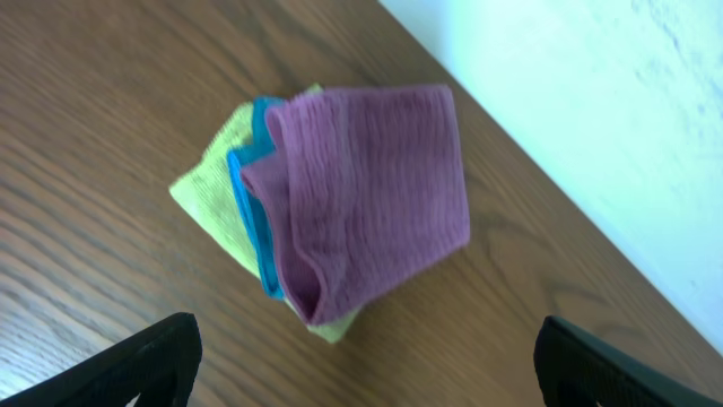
From the end effector fingertips to the purple cloth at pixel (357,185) it is 14 centimeters.
